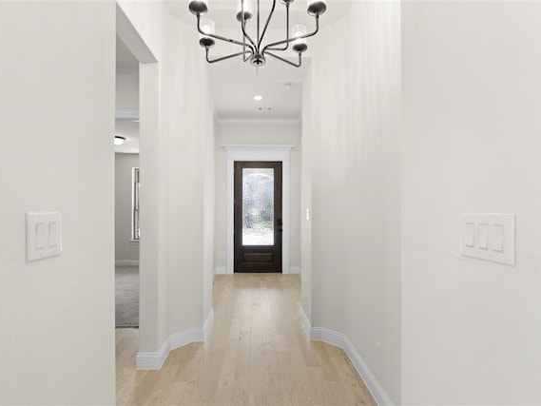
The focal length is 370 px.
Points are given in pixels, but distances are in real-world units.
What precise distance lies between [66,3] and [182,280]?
234 cm

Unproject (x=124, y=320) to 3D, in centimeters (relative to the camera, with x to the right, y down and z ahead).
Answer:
(-153, 123, 381)

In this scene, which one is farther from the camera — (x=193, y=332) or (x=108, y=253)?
(x=193, y=332)

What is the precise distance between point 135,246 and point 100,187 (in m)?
6.89

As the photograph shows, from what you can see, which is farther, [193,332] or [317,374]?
[193,332]

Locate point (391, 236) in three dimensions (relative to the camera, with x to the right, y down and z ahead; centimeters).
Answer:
(68, 19, 209)

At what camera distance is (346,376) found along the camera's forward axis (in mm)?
2572

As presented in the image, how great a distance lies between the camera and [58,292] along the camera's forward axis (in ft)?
3.60

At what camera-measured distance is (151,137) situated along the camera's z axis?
2701 millimetres

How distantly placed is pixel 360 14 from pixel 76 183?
2349mm

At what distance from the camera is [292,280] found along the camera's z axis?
5.93m

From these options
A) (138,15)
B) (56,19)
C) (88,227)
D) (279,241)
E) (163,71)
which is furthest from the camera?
(279,241)

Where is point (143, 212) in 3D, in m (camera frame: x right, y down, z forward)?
(-0.94, 0.07, 2.68)

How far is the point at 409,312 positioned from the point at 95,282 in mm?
1150

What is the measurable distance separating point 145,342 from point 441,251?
7.49ft

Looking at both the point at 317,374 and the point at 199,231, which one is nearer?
the point at 317,374

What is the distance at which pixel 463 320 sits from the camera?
1023 millimetres

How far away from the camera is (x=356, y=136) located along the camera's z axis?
107 inches

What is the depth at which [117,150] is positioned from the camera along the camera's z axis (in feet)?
24.8

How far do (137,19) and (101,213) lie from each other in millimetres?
1448

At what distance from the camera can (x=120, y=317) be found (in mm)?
3960

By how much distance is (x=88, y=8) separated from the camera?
1.29 meters

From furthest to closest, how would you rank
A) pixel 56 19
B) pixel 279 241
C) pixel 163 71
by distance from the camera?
pixel 279 241 > pixel 163 71 > pixel 56 19
